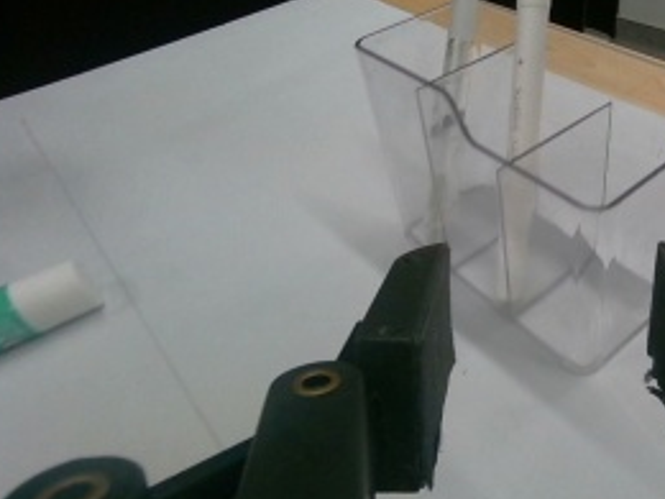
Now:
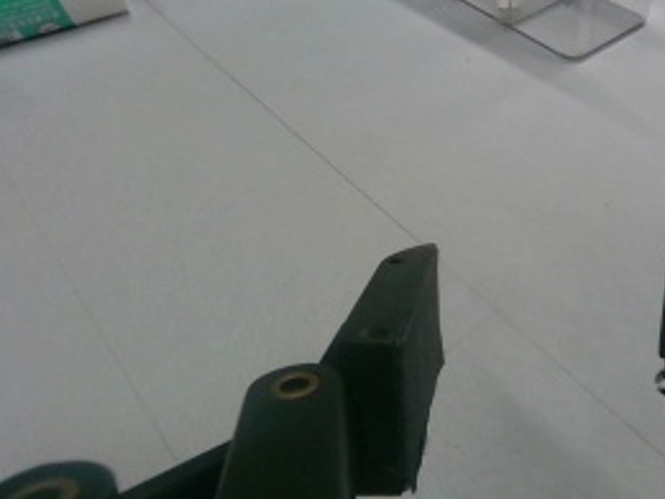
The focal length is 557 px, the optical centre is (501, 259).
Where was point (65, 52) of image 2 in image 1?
[26, 371]
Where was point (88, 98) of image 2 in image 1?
[37, 446]
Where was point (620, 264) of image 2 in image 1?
out of view
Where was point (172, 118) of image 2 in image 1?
hidden
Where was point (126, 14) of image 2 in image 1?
[100, 308]
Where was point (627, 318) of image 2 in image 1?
out of view
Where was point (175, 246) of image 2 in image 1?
out of view
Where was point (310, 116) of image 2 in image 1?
hidden
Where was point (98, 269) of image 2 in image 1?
out of view
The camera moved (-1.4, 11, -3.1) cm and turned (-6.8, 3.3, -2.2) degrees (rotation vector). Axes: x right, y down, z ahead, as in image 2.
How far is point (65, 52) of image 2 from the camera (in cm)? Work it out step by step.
Match in image 1: (26, 371)
Lens distortion: small
Without the rotation = (26, 371) rotated by (6.8, -3.3, 2.2) degrees = (-27, 288)
Parallax in y = 288 − 52 = 236 px
Pixels from centre = 288 − 259 = 29 px
Depth = (focal length × move down − pixels from centre × move ahead) ÷ parallax = (557 × 11 − 29 × (-3.1)) ÷ 236 = (6127 − (-89.9)) ÷ 236 = 6216.9 ÷ 236 = 26.3 cm
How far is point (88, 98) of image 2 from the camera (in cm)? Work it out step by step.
Match in image 1: (37, 446)
Lens distortion: small
Without the rotation = (37, 446) rotated by (6.8, -3.3, 2.2) degrees = (-10, 364)
Parallax in y = 364 − 98 = 266 px
Pixels from centre = 364 − 259 = 105 px
Depth = (focal length × move down − pixels from centre × move ahead) ÷ parallax = (557 × 11 − 105 × (-3.1)) ÷ 266 = (6127 − (-325.5)) ÷ 266 = 6452.5 ÷ 266 = 24.3 cm
